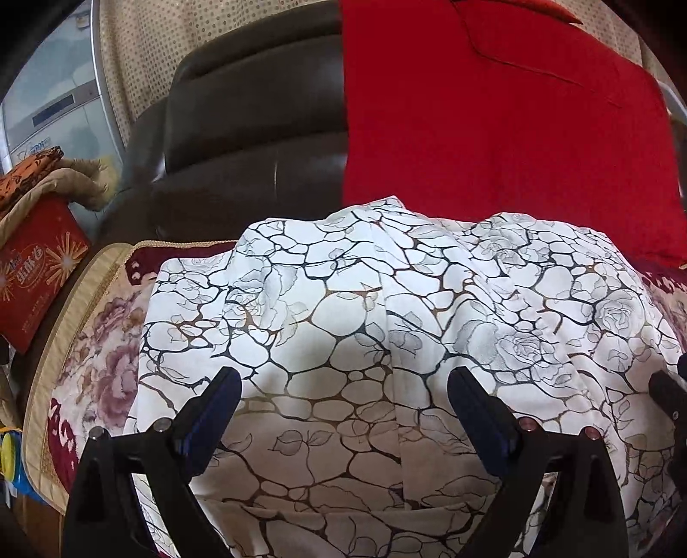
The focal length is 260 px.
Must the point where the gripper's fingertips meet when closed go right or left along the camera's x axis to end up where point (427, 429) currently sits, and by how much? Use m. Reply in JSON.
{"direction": "right", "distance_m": 0.044}

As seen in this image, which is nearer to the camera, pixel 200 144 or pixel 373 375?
pixel 373 375

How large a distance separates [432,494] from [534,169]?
41.3 cm

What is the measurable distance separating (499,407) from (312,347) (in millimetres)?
127

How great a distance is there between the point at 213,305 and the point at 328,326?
113 millimetres

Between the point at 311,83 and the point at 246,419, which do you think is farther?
the point at 311,83

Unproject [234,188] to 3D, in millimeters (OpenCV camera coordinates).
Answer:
(-190, -187, 413)

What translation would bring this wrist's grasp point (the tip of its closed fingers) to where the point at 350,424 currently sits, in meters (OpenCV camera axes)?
(0.004, 0.035, 0.000)

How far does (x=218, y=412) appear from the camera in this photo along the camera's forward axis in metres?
0.09

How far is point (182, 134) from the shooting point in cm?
46.2

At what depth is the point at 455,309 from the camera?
0.17 m

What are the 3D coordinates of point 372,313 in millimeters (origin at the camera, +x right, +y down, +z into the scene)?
(20, 13, 176)

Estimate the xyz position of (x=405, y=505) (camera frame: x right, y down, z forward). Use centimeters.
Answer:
(2.7, 9.0, 8.4)

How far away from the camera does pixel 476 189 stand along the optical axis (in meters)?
0.31

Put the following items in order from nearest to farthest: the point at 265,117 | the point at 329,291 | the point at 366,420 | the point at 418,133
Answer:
1. the point at 366,420
2. the point at 329,291
3. the point at 418,133
4. the point at 265,117

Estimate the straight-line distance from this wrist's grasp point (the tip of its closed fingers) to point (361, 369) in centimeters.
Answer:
3.5

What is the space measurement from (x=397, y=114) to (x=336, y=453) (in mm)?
402

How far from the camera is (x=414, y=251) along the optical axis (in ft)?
0.68

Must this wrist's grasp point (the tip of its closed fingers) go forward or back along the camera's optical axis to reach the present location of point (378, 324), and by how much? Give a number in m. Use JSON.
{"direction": "forward", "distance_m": 0.041}

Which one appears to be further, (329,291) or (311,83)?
(311,83)

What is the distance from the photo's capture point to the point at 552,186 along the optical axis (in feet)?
0.91

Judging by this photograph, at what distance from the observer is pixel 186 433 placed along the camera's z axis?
0.07 m

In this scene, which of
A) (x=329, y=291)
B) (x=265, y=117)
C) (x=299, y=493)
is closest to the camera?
(x=299, y=493)

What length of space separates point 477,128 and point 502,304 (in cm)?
28.4

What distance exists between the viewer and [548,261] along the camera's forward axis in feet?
0.63

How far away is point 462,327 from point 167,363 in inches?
8.19

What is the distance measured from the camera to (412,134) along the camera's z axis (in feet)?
1.03
